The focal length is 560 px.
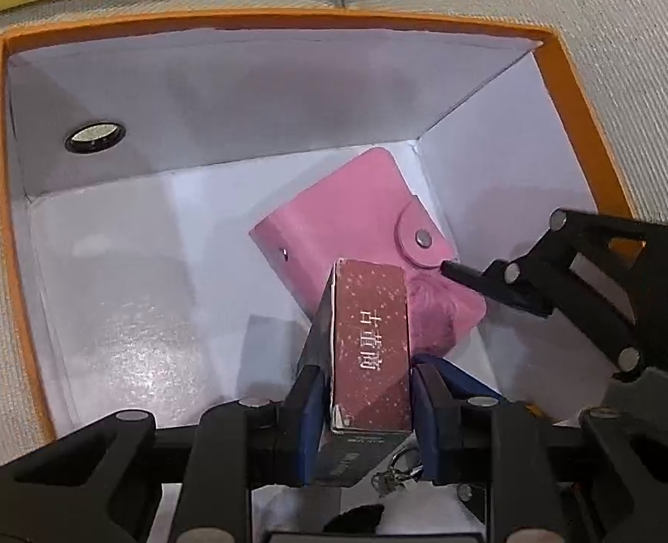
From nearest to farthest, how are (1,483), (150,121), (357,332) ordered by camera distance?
(1,483), (357,332), (150,121)

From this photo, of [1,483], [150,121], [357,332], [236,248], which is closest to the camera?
[1,483]

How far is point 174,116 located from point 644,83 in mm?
195

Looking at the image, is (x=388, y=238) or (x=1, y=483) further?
(x=388, y=238)

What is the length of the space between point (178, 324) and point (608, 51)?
221mm

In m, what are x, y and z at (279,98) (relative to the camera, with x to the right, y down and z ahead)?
(-0.020, -0.062, 0.193)

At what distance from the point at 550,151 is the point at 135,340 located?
0.183m

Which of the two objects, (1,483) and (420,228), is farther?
(420,228)

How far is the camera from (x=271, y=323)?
0.235 m

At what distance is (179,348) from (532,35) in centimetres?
18.6

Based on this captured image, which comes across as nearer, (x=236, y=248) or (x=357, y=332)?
(x=357, y=332)

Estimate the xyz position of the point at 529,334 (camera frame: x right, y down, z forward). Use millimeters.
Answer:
(88, 29, 240)

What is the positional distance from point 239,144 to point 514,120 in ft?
0.379

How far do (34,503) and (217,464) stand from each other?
29 mm

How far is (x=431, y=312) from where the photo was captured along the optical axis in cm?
23.8

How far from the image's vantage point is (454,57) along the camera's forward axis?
0.636ft

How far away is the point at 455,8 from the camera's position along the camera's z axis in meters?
0.254

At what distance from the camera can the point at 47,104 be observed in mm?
148

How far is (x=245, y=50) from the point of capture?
0.155 m

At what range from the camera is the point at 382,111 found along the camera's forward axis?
0.761 feet

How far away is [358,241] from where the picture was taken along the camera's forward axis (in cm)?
23.3

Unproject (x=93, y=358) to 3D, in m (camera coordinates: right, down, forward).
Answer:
(-0.096, 0.035, 0.205)

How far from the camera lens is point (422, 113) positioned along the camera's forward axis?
0.243 metres
